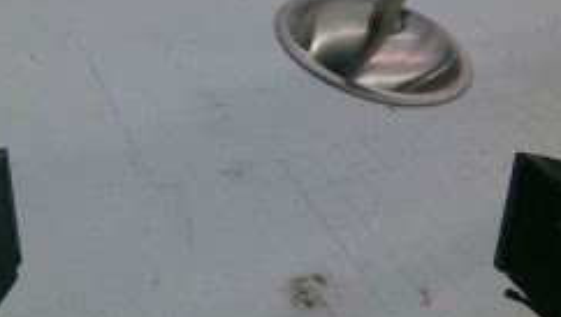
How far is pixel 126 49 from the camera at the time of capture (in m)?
0.325

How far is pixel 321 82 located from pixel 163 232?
164mm

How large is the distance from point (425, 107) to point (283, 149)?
4.56 inches

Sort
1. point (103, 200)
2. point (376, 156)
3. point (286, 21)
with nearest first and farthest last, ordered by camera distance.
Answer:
point (103, 200)
point (376, 156)
point (286, 21)

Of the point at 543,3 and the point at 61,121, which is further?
the point at 543,3

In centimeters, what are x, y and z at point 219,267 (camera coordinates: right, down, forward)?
(-2.8, 4.9, 22.8)

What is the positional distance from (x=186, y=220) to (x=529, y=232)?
17.9 cm

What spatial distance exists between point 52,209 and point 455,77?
29.1cm

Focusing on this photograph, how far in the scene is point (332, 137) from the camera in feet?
1.016

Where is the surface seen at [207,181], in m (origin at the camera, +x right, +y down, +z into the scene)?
(-0.039, 0.012, 0.262)

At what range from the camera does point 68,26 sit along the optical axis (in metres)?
0.329

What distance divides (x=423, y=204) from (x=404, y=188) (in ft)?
0.044

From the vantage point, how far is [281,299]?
226 mm

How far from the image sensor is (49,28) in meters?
0.323

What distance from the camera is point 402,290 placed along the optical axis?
24.5 cm

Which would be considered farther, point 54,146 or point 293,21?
point 293,21

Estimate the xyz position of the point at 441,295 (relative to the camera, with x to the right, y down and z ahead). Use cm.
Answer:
(7.4, 6.3, 24.9)

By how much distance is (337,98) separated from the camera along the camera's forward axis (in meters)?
0.338

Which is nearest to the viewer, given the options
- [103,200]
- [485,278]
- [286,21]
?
[103,200]

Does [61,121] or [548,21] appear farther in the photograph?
[548,21]

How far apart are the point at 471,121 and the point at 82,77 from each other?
0.255m

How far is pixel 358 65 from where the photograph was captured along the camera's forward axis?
36.1 centimetres

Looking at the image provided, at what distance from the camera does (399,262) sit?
25.6cm
